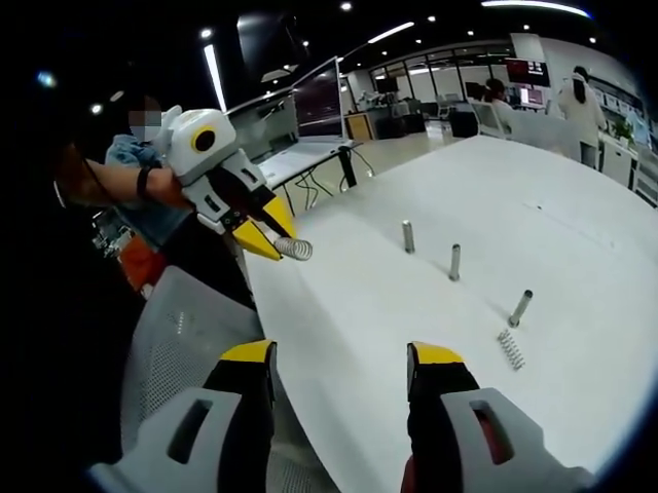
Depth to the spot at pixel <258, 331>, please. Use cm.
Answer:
About 33 cm.
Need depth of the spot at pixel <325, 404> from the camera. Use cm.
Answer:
About 20 cm.
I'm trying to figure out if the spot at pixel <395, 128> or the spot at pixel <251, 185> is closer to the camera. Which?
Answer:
The spot at pixel <251, 185>.
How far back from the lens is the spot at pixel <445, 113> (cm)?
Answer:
About 402 cm.
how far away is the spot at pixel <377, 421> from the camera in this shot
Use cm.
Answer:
About 17 cm.
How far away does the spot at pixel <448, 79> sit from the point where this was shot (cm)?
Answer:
About 369 cm.
